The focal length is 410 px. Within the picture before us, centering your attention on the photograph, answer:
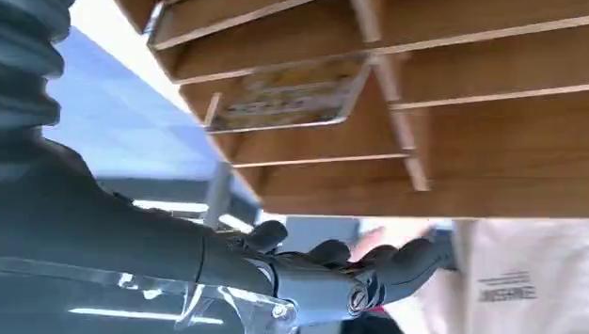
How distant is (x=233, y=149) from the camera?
0.747ft

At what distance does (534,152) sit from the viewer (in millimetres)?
172

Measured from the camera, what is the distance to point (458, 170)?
0.615 ft

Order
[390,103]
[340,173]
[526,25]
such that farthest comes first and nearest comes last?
[340,173]
[390,103]
[526,25]

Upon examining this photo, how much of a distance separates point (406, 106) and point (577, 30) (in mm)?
65

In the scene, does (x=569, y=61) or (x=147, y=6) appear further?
(x=147, y=6)

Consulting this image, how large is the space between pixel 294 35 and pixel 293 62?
0.01 metres

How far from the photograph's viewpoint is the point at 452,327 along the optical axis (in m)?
0.72

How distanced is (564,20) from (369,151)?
9.4 centimetres

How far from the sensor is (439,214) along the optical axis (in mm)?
185

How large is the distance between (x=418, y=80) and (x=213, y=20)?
86mm

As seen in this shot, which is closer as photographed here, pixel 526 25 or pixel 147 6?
pixel 526 25

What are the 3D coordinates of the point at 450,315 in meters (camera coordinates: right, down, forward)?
(0.284, 0.271, 0.727)

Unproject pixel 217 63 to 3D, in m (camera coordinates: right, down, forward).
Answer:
(-0.034, -0.047, 0.186)

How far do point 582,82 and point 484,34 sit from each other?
37 millimetres

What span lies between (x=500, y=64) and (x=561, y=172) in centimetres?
6.0

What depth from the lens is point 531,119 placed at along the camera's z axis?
0.586 ft

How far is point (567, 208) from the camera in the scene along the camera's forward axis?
15.6 centimetres

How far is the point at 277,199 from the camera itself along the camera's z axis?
9.47 inches

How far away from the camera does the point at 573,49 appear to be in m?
0.13

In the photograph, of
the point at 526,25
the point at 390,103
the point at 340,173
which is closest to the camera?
the point at 526,25

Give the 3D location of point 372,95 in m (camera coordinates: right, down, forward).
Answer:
(0.039, -0.035, 0.197)
